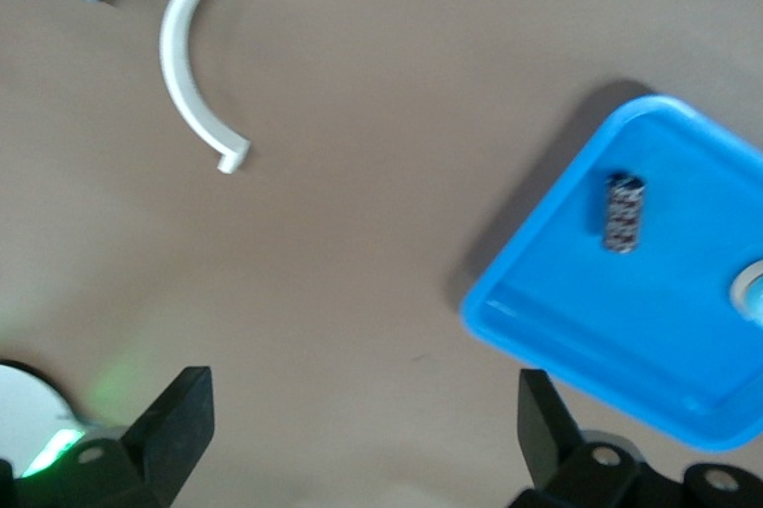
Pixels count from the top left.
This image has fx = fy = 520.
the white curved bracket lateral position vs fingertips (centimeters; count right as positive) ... -14.0
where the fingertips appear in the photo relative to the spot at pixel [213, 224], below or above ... below
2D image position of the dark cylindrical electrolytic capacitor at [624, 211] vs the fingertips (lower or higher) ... higher
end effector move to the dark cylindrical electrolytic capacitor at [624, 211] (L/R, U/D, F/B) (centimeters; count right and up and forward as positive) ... (19.2, 3.1, 25.6)
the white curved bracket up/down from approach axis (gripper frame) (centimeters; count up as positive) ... 9.4
